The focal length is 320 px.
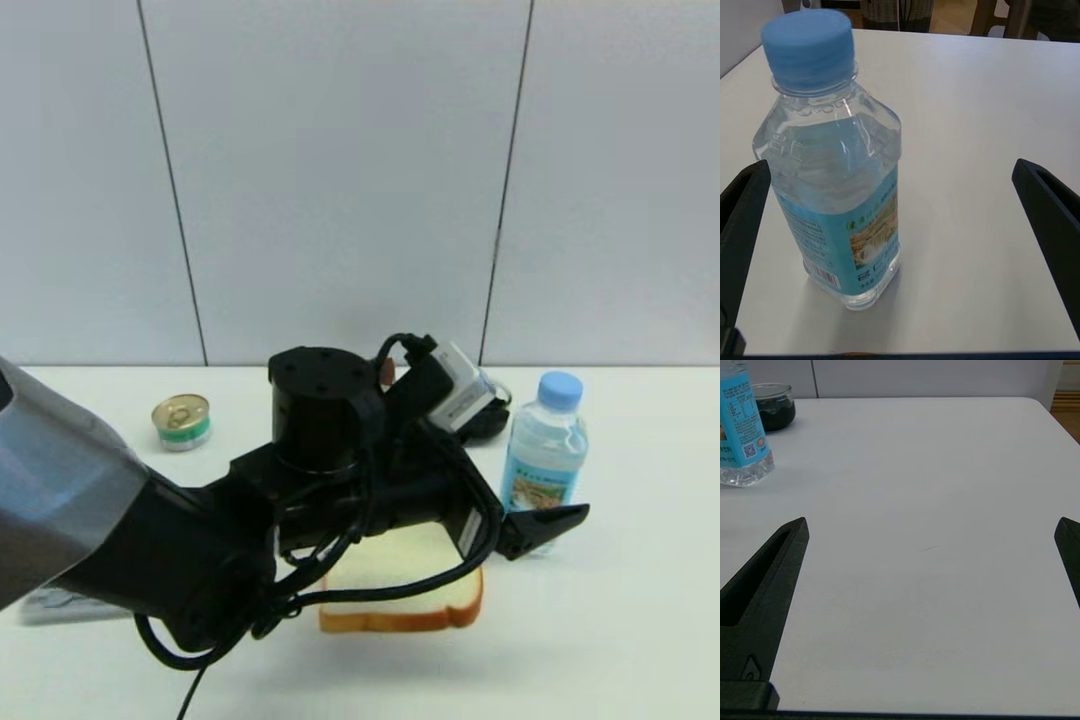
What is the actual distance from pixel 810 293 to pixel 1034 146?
250 millimetres

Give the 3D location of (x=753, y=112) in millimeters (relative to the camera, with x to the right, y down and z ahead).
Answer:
(-181, -84, 382)

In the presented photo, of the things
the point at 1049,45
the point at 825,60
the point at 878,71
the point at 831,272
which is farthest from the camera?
the point at 1049,45

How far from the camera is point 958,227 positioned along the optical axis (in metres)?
0.26

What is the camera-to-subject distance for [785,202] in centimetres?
14.1

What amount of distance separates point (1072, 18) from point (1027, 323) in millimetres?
1857

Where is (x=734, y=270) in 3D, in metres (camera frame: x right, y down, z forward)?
(-0.044, 0.024, 0.082)

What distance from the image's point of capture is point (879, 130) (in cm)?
13.6

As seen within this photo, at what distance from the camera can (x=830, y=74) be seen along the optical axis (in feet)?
0.36

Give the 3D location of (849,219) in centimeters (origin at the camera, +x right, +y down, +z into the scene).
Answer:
(-2.3, 1.7, 14.1)

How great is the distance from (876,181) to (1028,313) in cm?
14.6

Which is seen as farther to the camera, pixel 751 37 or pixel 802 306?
pixel 751 37

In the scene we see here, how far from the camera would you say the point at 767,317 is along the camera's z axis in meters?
0.21

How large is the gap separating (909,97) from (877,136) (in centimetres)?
27.4

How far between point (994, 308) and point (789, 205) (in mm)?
153

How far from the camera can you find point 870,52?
48.5 cm

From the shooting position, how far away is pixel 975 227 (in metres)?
0.26

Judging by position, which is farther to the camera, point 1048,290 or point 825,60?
point 1048,290

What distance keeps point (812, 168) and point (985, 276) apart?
6.32 inches

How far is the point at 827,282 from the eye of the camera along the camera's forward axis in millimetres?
193

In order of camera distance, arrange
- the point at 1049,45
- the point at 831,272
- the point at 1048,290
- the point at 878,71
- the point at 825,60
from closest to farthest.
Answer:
the point at 825,60, the point at 831,272, the point at 1048,290, the point at 878,71, the point at 1049,45

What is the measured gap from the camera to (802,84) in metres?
0.11
